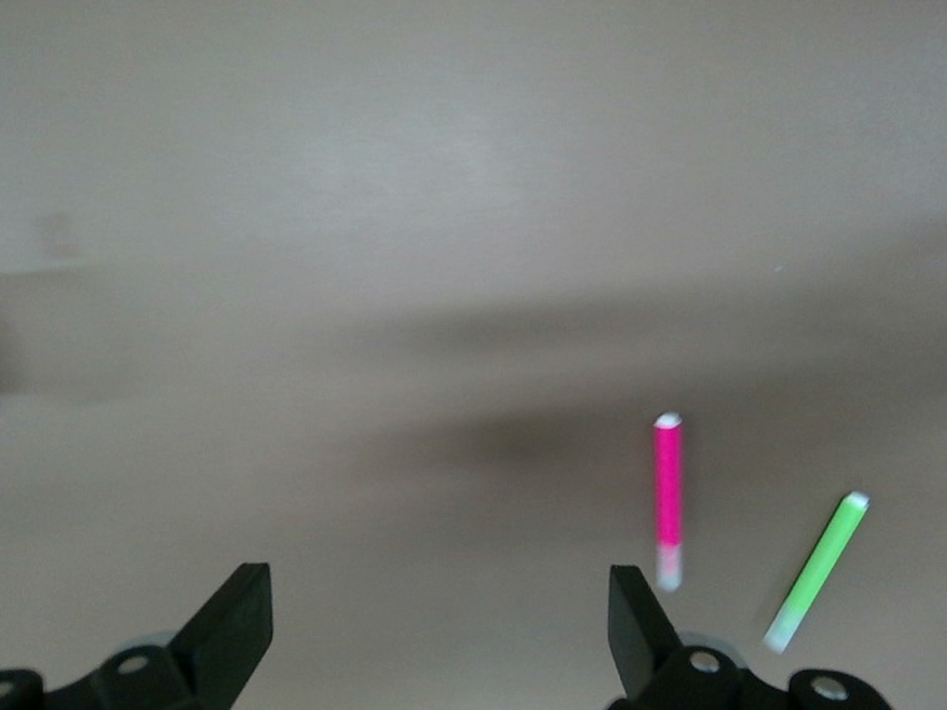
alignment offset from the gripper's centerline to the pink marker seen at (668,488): right by 14.4 cm; down by 4.8 cm
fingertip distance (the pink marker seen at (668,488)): 28.1 cm
